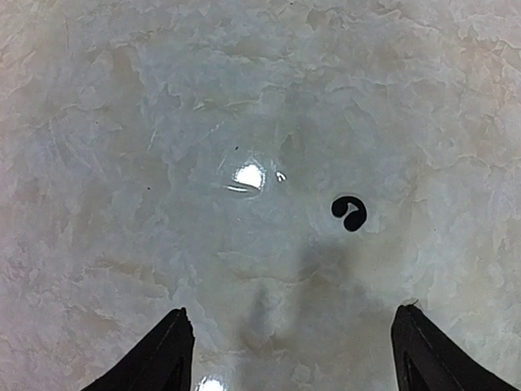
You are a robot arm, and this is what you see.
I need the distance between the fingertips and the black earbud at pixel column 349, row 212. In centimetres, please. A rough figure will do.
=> 17
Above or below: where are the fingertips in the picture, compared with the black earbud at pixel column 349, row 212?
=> below
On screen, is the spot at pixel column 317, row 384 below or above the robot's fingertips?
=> below
